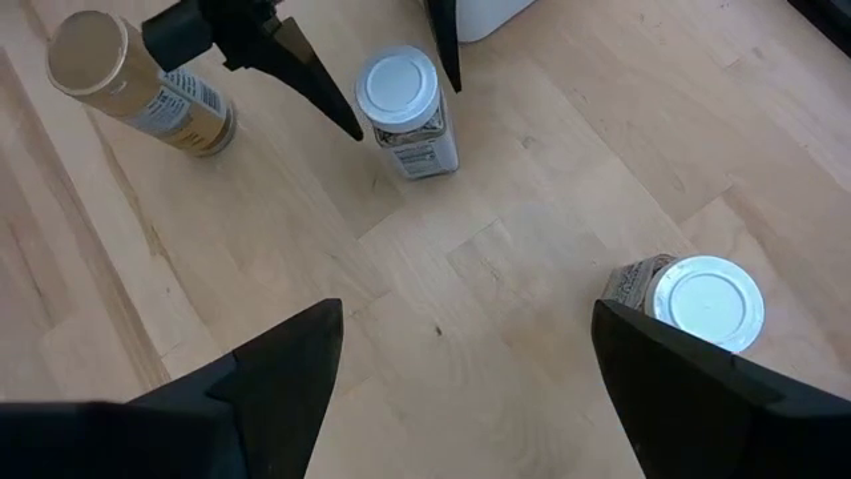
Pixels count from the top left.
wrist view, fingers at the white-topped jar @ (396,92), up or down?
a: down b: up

b

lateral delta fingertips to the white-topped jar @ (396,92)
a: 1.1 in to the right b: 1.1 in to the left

b

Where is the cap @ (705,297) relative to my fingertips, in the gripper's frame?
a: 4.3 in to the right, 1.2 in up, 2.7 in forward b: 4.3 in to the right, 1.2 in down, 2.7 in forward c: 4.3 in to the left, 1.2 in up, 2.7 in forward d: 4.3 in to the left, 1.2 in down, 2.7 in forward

b

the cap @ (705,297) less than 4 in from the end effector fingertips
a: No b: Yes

a

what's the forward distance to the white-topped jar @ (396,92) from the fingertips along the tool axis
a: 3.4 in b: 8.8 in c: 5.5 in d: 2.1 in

c

